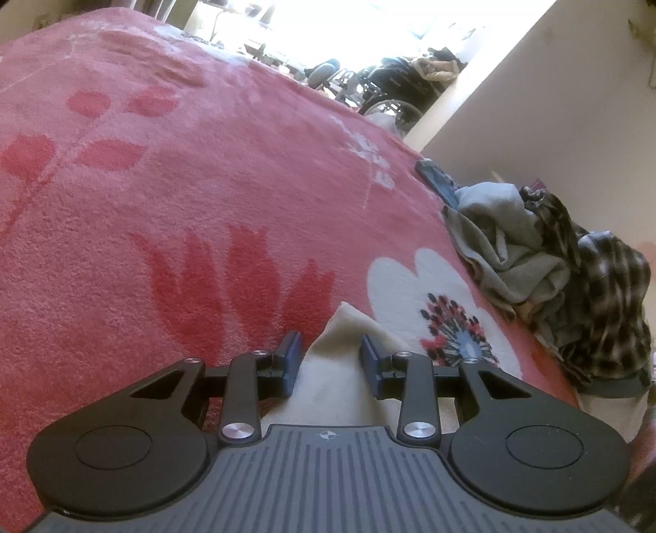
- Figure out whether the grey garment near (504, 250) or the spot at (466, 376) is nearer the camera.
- the spot at (466, 376)
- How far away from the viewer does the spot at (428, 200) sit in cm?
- 44.7 centimetres
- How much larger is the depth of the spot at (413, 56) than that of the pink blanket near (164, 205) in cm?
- 137.6 centimetres
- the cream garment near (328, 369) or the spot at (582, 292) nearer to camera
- the cream garment near (328, 369)
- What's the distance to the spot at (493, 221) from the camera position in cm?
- 44.9 centimetres
